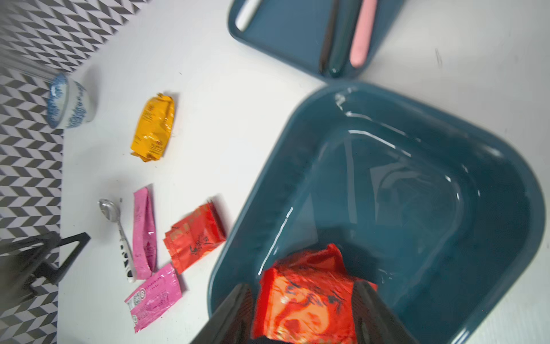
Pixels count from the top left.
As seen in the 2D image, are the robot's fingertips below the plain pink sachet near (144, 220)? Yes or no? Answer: Yes
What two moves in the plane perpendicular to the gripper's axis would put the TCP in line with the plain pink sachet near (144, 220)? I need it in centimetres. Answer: 24.0 centimetres left and 12.1 centimetres down
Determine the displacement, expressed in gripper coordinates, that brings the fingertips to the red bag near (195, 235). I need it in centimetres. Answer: 12.3 centimetres left, 9.8 centimetres down and 13.9 centimetres forward
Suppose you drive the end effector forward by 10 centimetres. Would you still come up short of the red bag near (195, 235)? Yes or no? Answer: Yes
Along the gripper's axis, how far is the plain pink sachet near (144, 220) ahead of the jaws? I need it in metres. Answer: 0.198 metres
